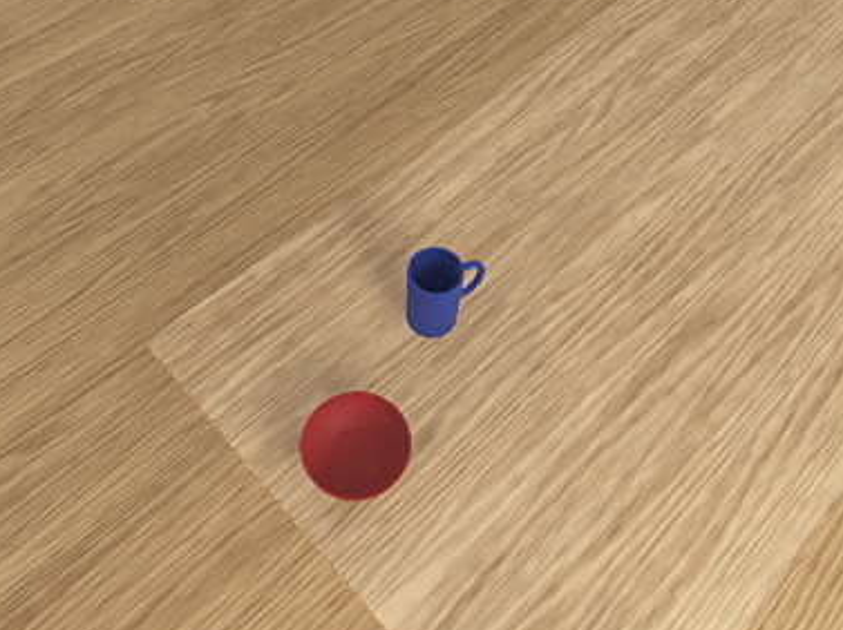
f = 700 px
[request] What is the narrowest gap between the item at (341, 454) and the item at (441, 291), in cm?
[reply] about 10.8 cm
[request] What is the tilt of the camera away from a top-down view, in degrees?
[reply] about 28°
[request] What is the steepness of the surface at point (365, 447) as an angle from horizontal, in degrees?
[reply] about 0°
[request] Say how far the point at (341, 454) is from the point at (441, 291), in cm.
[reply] about 24.0 cm
